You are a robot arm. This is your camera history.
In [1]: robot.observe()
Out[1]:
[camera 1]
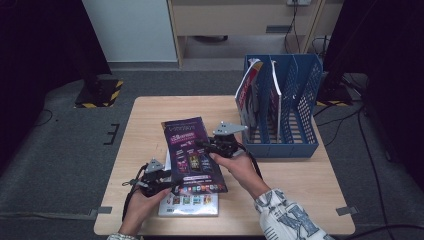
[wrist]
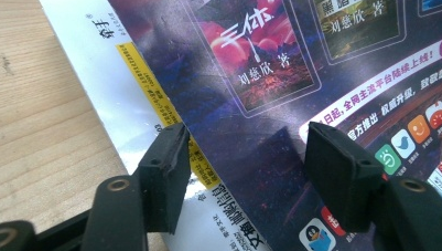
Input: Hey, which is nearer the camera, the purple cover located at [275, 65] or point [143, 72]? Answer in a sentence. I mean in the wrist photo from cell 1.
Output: Comparing how far the purple cover located at [275, 65] and point [143, 72] are from the camera, the nearer is the purple cover located at [275, 65].
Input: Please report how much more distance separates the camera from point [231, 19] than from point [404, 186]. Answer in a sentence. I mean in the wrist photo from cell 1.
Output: Taking point [404, 186] as the reference, point [231, 19] is farther away by 0.045 meters.
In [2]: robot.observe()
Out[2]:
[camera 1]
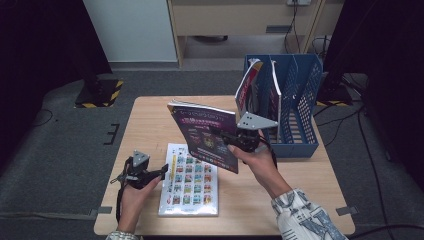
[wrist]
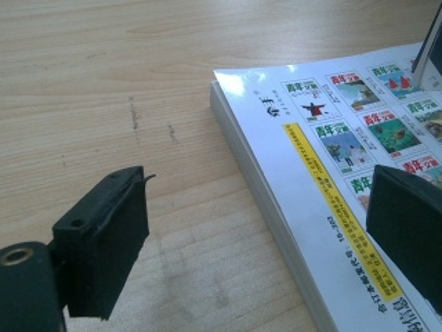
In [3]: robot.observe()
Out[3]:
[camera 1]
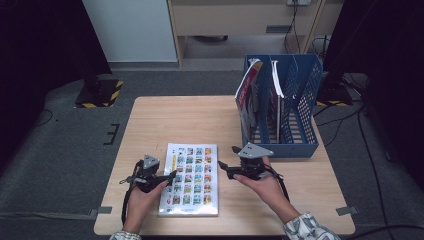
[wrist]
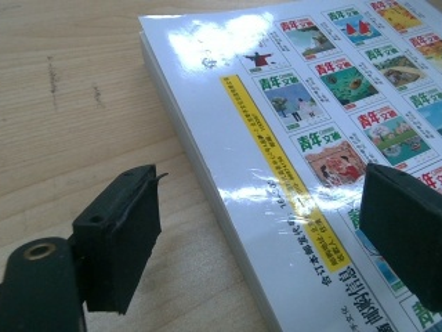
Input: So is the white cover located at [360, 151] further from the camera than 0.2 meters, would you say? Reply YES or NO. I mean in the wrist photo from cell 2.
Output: NO
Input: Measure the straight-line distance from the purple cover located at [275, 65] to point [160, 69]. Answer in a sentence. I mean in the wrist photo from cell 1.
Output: The real-world distance between the purple cover located at [275, 65] and point [160, 69] is approximately 0.047 meters.
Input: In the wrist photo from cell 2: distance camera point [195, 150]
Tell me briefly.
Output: The distance from the camera to point [195, 150] is 0.179 meters.
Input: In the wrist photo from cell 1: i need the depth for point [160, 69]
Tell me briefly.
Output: Point [160, 69] sits 0.101 meters from the camera.
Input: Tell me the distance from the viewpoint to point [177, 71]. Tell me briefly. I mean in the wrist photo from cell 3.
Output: The camera is separated from point [177, 71] by 0.139 meters.
